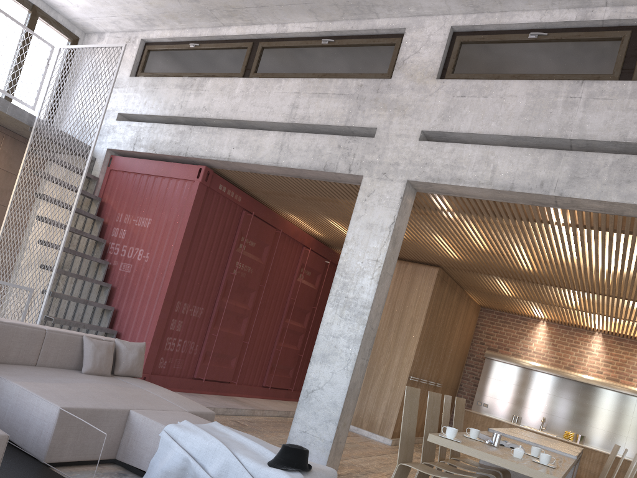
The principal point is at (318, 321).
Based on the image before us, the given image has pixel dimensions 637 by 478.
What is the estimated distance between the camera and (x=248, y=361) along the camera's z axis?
9.23m

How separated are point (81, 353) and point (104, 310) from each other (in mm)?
2682

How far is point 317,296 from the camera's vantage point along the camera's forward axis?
35.2 feet

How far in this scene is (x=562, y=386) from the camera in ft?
37.9

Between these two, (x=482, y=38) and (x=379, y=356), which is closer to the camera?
(x=482, y=38)

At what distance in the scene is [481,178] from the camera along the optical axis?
5.41 meters

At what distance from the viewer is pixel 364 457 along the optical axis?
7.57 metres

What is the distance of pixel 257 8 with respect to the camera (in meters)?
6.79

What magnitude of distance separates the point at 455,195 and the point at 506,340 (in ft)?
25.0

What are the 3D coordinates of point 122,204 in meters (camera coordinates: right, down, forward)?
(-2.85, -1.70, 7.94)

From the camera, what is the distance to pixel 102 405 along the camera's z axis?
403 centimetres

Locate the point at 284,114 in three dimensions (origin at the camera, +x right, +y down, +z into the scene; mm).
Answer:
(-416, -2541, 6698)

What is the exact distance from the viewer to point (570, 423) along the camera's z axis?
37.3ft

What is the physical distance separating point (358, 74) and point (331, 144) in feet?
2.96

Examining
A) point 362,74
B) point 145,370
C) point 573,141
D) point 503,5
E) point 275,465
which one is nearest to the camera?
point 275,465

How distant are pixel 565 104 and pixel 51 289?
7.18 meters

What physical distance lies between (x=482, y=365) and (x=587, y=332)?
2.36 metres

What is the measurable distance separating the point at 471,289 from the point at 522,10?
6217 mm

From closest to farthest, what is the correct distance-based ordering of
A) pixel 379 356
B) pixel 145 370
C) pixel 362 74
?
pixel 362 74
pixel 145 370
pixel 379 356

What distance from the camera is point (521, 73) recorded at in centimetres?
552

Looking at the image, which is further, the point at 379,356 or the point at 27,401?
the point at 379,356

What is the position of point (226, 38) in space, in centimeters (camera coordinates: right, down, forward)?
(-127, -388, 748)

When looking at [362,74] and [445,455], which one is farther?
[362,74]
